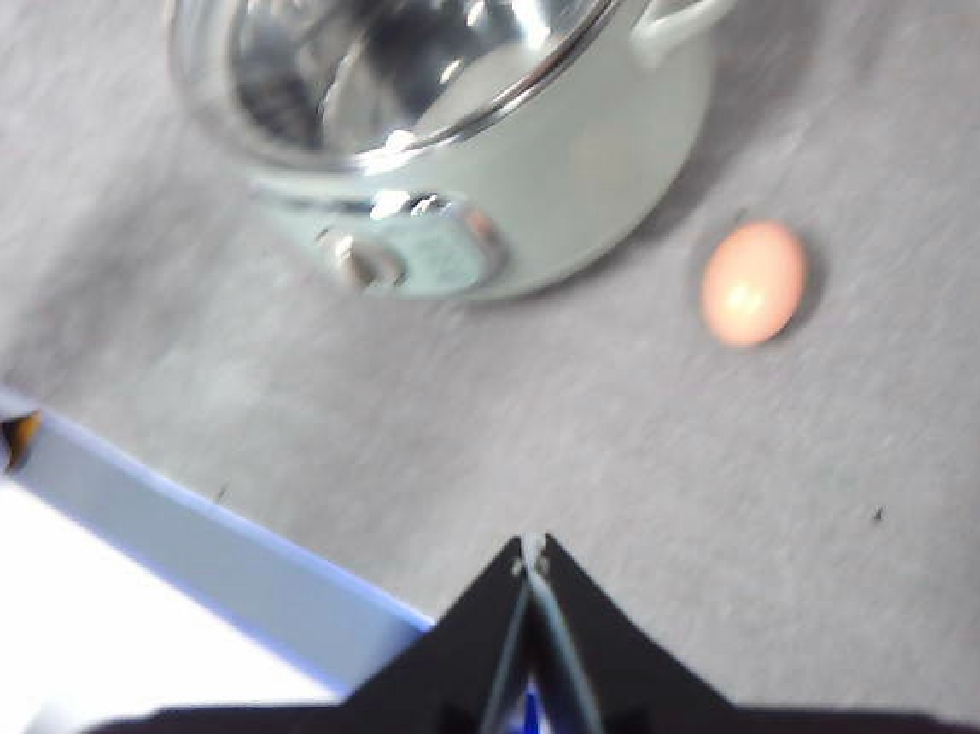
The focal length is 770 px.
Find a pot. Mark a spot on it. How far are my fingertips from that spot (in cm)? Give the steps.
Where the fingertips would meet: pixel (531, 555), depth ≈ 13.4 cm
Pot: pixel (538, 154), depth ≈ 31.4 cm
Forward = object depth - fingertip depth = 31.4 - 13.4 = 18.0 cm
Right of the fingertips ≈ 0.3 cm
Down from the fingertips ≈ -12.9 cm
Total distance = √(forward² + right² + down²) = √(18.0² + 0.3² + (-12.9)²) = 22.1 cm
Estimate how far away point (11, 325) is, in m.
0.561
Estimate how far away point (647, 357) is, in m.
0.388
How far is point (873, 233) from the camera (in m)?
0.371
